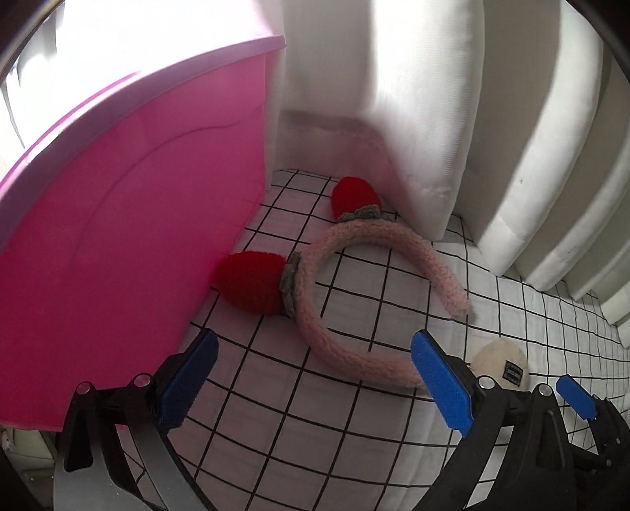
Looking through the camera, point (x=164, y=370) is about 2.8 in away.
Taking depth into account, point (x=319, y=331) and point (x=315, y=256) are 2.5 in apart.
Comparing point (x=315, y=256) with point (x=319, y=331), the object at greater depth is point (x=315, y=256).
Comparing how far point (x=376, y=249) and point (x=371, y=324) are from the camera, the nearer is point (x=371, y=324).
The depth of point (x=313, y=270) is 7.8 in.
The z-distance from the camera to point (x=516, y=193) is 6.4 in.
